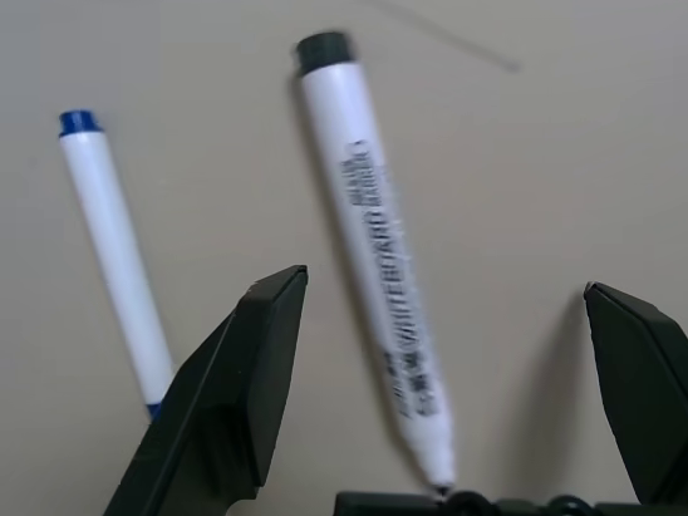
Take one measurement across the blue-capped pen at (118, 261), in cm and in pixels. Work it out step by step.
Real span ~ 1.1 cm
Endpoints: (101, 267), (140, 254)
Span in the image = sqrt((140 - 101)**2 + (267 - 254)**2) = 41 px
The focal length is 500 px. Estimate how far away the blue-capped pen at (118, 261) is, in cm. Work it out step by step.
Depth = focal length * real span / span in the image = 500 * 1.1 / 41 = 13.4 cm
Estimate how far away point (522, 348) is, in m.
0.154
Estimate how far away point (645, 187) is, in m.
0.149
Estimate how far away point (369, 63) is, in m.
0.141
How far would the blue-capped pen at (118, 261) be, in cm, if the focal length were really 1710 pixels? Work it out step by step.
Depth = focal length * real span / span in the image = 1710 * 1.1 / 41 = 45.9 cm
